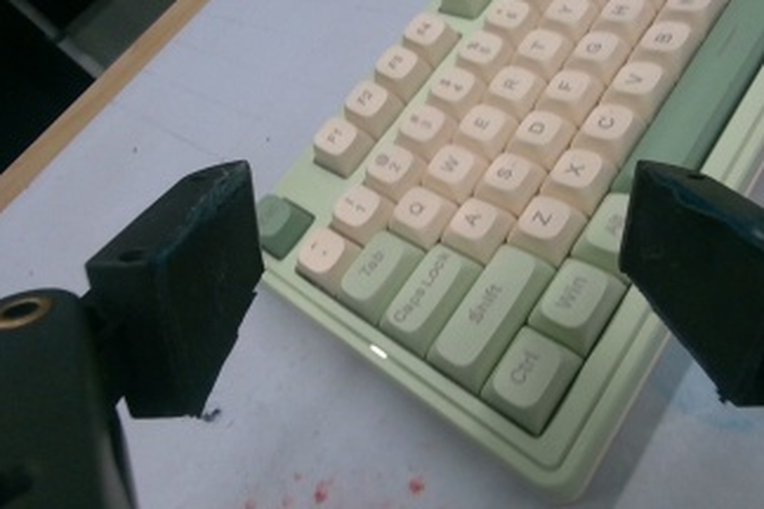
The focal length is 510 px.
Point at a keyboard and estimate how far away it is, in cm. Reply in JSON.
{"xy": [593, 55], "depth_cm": 17.1}
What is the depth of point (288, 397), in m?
0.183
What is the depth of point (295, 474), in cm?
16.7
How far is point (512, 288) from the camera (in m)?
0.140
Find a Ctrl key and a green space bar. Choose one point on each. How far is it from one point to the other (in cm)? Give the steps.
Ctrl key: pixel (534, 373), depth ≈ 12.7 cm
Green space bar: pixel (685, 130), depth ≈ 14.7 cm
Offset across the image ≈ 8.1 cm
Depth offset = 14.7 − 12.7 = 2.0 cm
Straight-line distance = √(offset across the image² + depth offset²) = √(8.1² + 2.0²) = 8.3 cm
